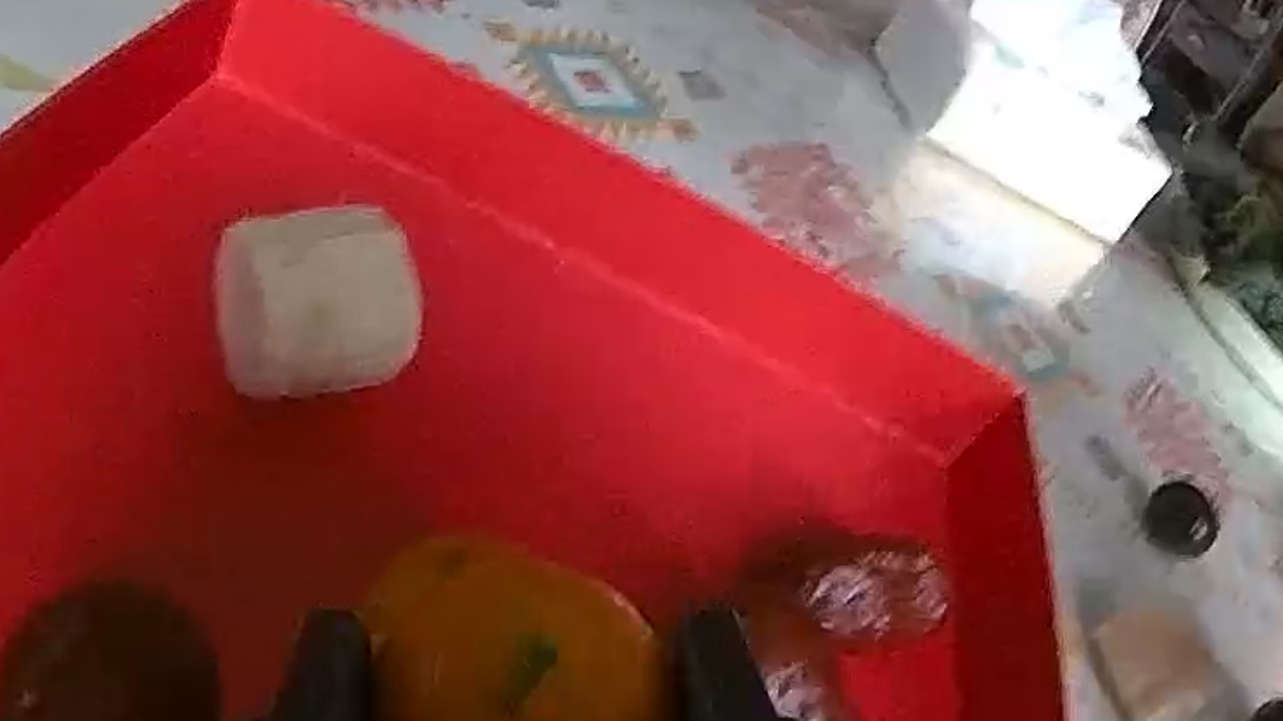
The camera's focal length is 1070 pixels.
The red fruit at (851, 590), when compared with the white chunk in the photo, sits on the right.
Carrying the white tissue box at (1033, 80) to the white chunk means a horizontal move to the left in the frame.
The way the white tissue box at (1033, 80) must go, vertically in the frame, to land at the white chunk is down.
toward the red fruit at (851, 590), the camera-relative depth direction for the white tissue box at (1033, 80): closer
